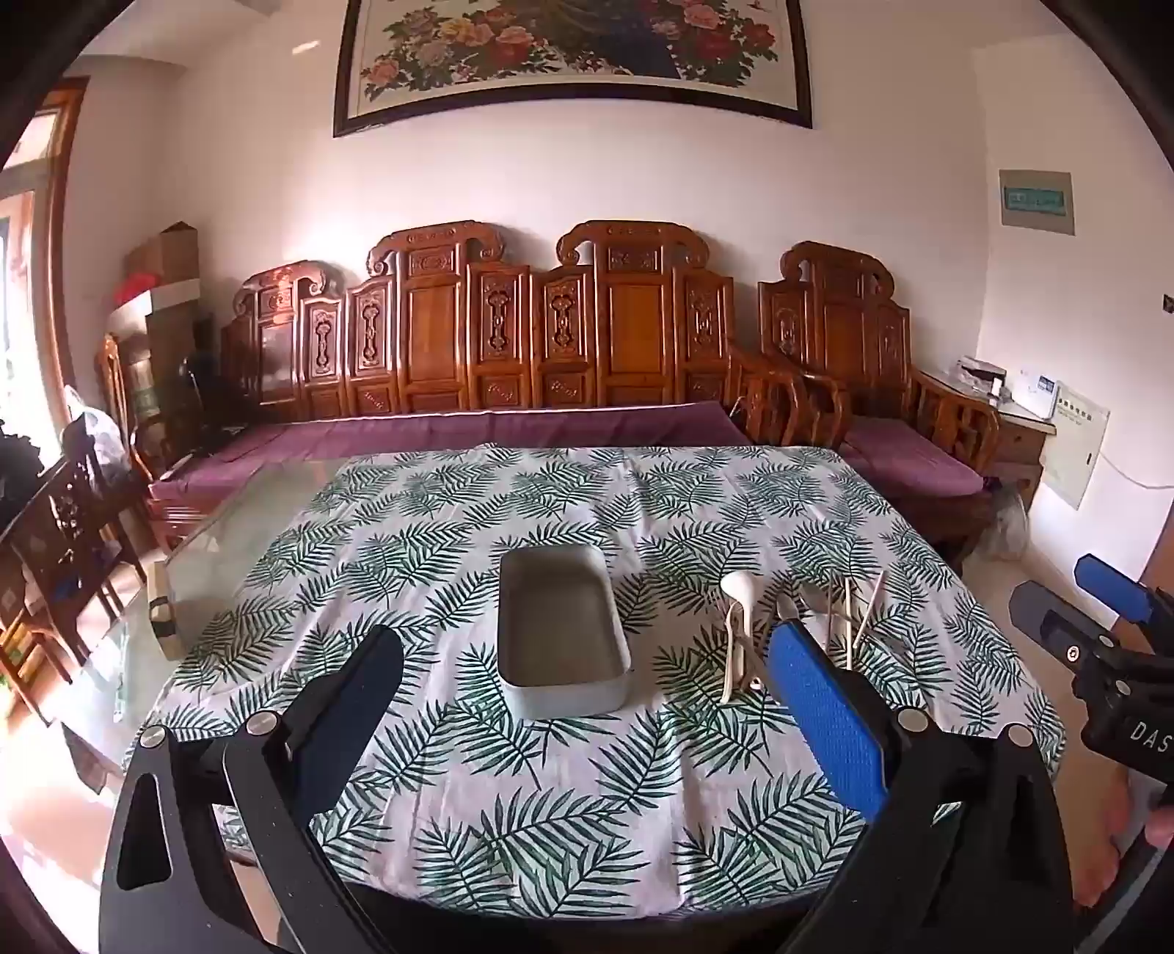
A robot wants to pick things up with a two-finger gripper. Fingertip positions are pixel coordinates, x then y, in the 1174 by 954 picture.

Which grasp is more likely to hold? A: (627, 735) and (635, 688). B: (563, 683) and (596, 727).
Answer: B

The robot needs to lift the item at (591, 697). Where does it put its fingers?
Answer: [[566, 682], [602, 726]]

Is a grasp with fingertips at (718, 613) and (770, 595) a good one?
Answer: Yes

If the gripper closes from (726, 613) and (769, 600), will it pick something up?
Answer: Yes

